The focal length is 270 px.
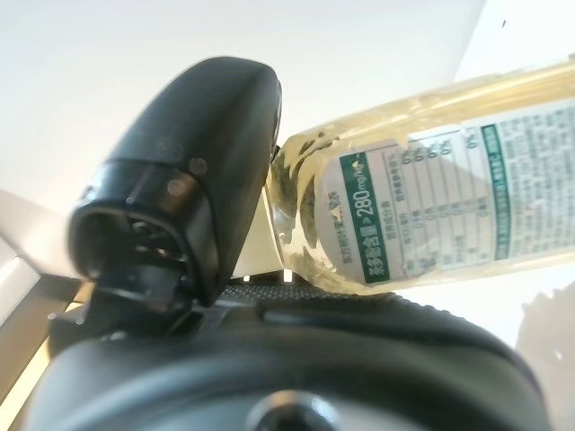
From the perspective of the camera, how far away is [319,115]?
0.322m

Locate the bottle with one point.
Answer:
(431, 206)

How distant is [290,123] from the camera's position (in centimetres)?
33.4
